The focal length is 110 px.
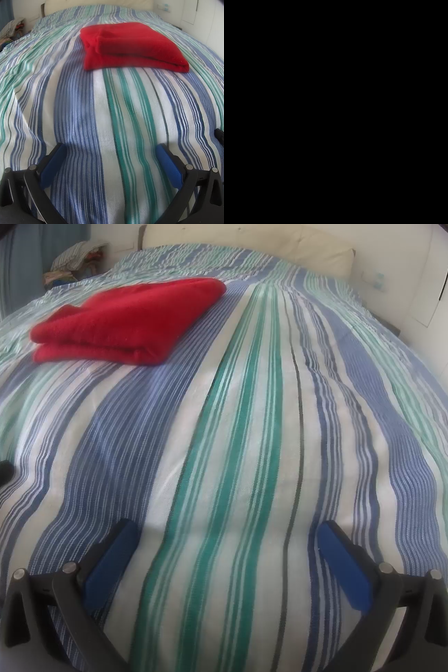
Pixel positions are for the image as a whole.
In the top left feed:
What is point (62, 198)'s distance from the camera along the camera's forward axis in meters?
0.061

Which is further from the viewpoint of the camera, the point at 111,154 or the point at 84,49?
the point at 84,49

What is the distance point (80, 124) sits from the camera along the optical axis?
0.100 meters

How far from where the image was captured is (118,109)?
109 millimetres

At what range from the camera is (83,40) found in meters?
0.201

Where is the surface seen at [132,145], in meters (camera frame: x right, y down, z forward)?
(0.019, 0.029, 0.091)

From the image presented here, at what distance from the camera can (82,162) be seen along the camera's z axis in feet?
0.278

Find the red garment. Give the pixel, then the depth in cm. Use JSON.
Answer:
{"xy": [129, 46], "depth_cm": 13.7}

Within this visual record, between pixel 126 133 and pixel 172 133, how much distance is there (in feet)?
0.159

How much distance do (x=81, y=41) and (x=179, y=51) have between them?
0.706 ft

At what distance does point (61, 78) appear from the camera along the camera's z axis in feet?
0.441

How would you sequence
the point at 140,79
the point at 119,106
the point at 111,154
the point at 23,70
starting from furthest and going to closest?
the point at 23,70 → the point at 140,79 → the point at 119,106 → the point at 111,154

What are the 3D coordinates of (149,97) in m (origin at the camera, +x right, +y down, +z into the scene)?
(0.043, -0.017, 0.116)

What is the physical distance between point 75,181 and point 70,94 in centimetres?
9.4

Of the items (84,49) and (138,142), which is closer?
(138,142)

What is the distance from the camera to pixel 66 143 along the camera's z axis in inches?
3.67

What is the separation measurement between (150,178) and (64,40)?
14.11 inches

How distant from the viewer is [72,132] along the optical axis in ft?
0.318

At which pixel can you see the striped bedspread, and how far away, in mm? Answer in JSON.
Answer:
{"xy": [112, 112], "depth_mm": 107}
